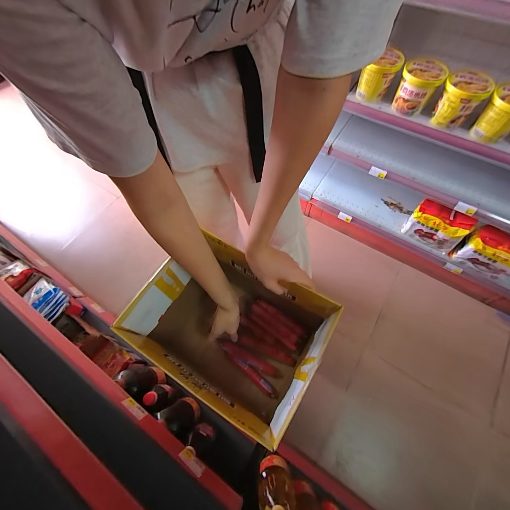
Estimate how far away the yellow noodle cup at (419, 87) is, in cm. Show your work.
Edge pixels: (432, 58), (403, 115)
Physical span ≈ 18.8 cm
Span in the image = √((432 − 403)² + (115 − 58)²) = 64 px
Focal length ≈ 250 px
Depth = focal length × physical span / span in the image = 250 × 18.8 / 64 = 73.4 cm
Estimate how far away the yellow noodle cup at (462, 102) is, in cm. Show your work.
Edge pixels: (475, 70), (450, 129)
Physical span ≈ 17.9 cm
Span in the image = √((475 − 450)² + (129 − 70)²) = 64 px
Depth = focal length × physical span / span in the image = 250 × 17.9 / 64 = 69.9 cm
